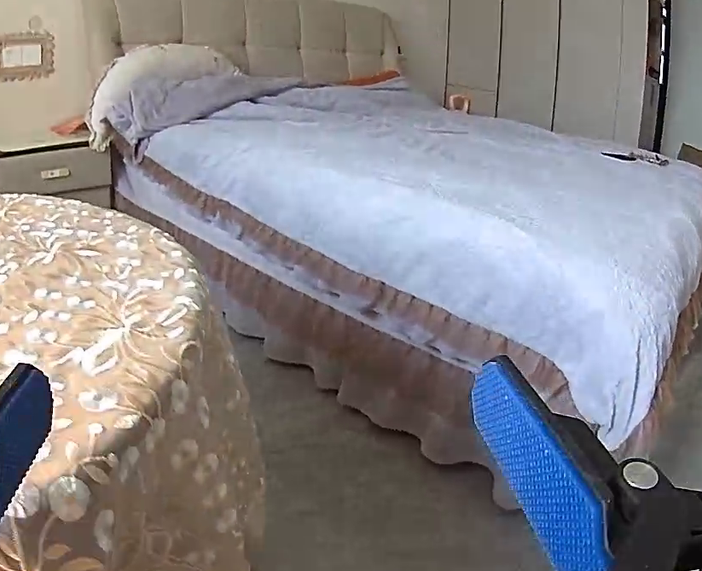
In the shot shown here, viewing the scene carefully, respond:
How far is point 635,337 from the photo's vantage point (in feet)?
2.087

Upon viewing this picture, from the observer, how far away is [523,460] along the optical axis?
9.7cm

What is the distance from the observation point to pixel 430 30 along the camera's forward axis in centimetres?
323.4

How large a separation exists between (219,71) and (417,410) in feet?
5.179

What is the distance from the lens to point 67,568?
205 mm

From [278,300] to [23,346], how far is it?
892 millimetres

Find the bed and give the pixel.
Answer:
(435, 211)

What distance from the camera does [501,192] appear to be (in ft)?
3.273

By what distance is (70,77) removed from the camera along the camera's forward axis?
1.776 meters

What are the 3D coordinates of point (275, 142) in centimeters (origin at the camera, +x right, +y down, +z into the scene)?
(-19.0, -36.8, 131.6)

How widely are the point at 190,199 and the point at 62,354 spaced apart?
112.4cm

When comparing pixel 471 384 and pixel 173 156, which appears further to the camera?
pixel 173 156

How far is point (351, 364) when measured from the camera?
108.2 centimetres

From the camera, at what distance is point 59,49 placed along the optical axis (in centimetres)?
169.4

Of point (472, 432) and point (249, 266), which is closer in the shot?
point (472, 432)

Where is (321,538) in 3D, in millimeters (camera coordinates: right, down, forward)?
(-33, 424, 806)

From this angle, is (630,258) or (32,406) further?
(630,258)

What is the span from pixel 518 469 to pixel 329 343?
1.022 metres
